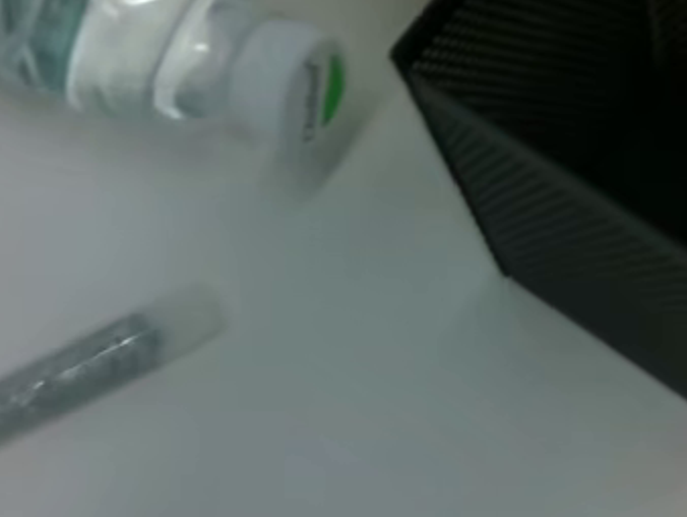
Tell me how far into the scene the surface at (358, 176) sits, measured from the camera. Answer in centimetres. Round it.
35

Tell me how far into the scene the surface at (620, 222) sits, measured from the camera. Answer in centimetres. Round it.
22

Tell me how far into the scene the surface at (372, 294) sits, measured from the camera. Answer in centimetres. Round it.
34

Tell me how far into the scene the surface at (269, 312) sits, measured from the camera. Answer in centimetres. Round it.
35

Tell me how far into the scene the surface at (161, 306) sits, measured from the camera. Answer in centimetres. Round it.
36

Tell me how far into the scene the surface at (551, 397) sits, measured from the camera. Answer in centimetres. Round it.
31

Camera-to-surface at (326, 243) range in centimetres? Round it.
35

